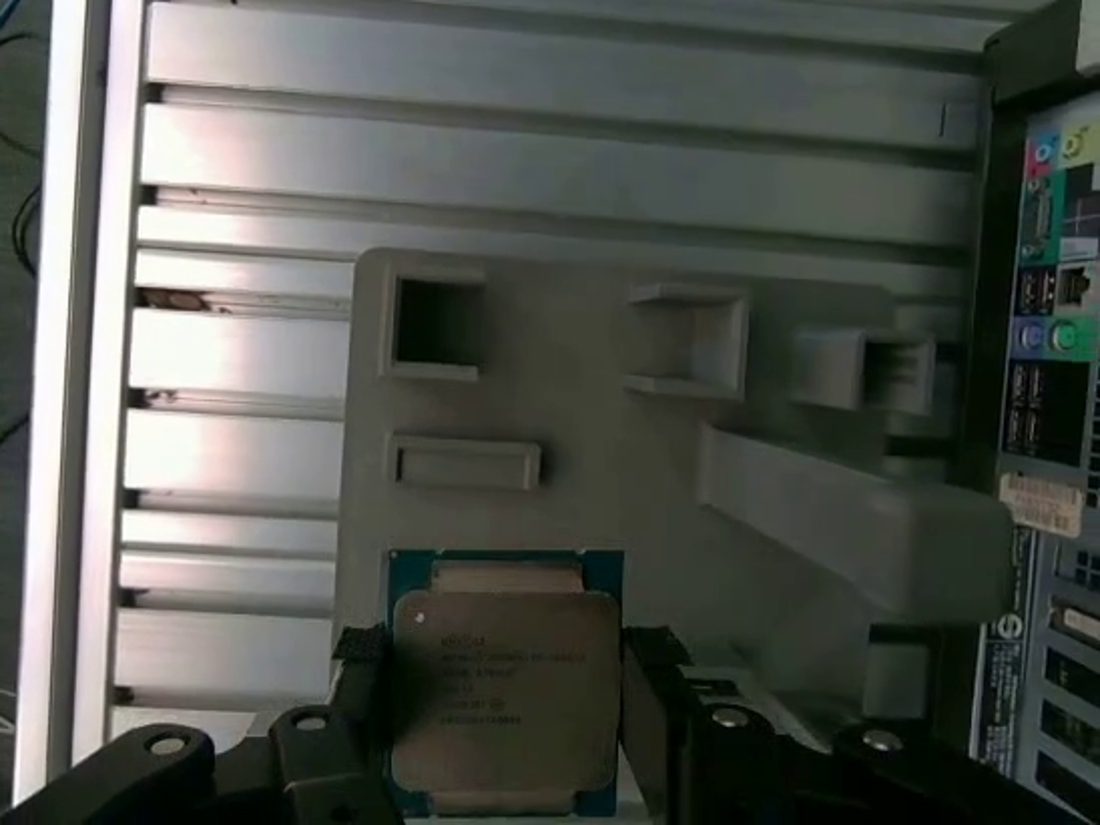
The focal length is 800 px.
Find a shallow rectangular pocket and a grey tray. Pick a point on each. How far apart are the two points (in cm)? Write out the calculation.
Shallow rectangular pocket: pixel (462, 460), depth ≈ 29.8 cm
Grey tray: pixel (619, 384), depth ≈ 31.1 cm
Offset in the image plane ≈ 6.7 cm
Depth offset = 31.1 - 29.8 = 1.3 cm
Total distance = √(offset in the image plane² + depth offset²) = √(6.7² + 1.3²) = 6.8 cm
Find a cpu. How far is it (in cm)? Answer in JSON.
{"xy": [502, 681], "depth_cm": 14.4}
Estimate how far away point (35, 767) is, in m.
0.310
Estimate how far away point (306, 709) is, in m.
0.109
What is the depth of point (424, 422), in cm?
30.7
